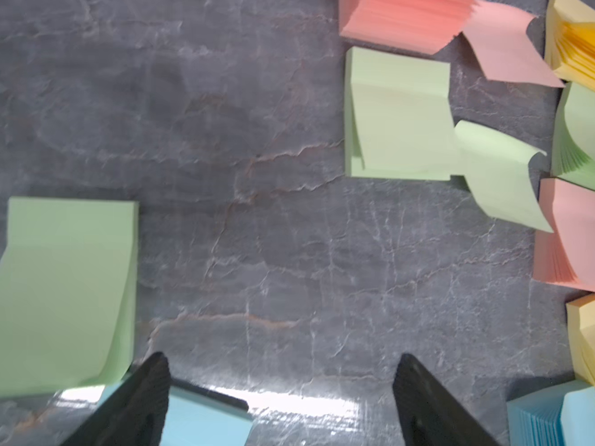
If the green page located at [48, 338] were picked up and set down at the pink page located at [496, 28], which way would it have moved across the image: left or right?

right

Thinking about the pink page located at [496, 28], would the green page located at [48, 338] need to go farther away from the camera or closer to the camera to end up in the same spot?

farther

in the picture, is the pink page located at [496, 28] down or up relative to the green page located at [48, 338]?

up

